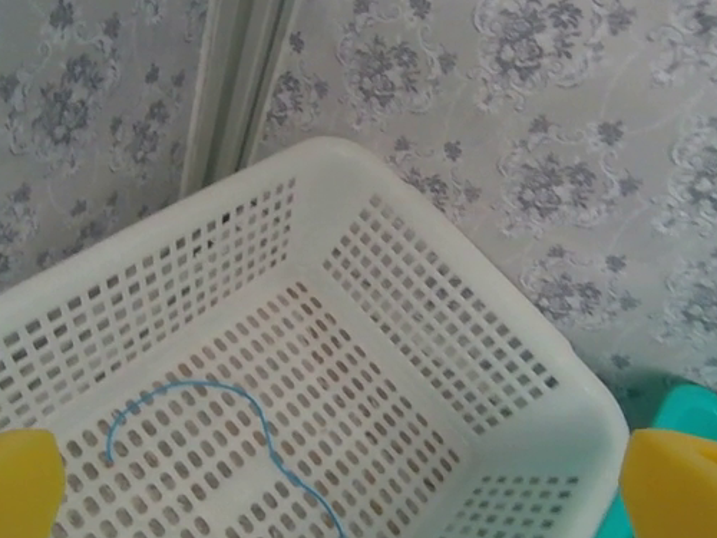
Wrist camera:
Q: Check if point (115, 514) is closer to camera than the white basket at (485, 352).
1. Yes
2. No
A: 1
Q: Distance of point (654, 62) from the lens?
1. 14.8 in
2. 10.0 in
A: 2
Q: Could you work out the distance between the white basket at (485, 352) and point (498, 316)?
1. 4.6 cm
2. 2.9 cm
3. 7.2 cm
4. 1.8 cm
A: 2
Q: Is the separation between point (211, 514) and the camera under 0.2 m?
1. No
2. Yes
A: 1
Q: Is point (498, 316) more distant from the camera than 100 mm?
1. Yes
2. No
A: 1
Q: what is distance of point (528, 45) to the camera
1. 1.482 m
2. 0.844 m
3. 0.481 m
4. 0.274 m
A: 4
